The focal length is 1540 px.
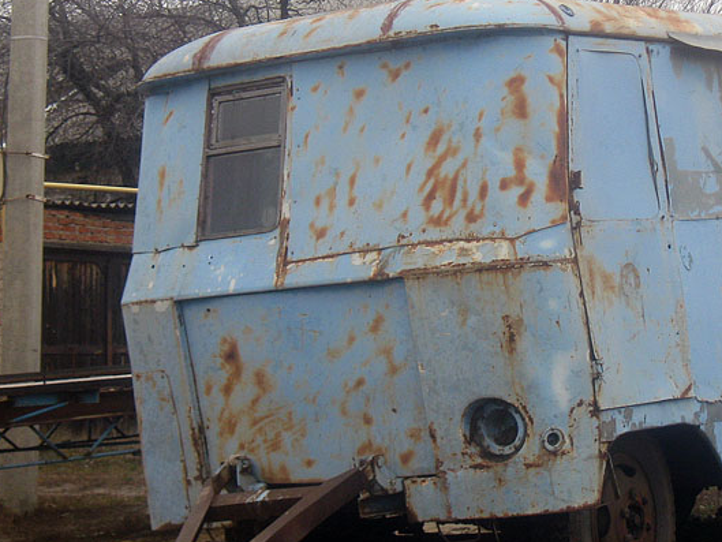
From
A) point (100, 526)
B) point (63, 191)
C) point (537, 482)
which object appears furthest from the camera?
point (63, 191)

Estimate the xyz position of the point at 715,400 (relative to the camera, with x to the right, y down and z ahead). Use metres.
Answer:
(1.67, 0.61, 7.17)

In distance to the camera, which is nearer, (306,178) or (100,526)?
(306,178)

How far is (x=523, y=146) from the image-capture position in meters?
6.60

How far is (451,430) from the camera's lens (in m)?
6.60

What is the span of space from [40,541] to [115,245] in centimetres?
826

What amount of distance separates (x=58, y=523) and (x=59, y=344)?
6.63 metres

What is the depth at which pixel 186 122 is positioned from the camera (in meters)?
7.63

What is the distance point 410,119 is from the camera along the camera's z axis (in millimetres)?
6829

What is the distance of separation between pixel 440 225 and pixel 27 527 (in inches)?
231

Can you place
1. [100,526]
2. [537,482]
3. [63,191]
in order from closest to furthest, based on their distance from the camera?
[537,482]
[100,526]
[63,191]

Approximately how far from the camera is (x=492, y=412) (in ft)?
21.5

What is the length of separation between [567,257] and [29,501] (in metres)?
6.45

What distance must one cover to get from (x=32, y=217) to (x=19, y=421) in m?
2.56

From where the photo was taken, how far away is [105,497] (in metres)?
13.2

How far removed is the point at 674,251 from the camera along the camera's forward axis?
23.2ft

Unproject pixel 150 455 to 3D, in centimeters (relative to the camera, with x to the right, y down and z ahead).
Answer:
(-101, 88, 755)

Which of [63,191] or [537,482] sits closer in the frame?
[537,482]

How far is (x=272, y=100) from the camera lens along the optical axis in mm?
7316

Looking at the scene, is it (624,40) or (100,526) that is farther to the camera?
(100,526)

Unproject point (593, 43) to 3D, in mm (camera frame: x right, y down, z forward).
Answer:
(1052, -1035, 6915)

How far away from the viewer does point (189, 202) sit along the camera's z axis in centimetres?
749

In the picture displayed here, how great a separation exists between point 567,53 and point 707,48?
1.09 m
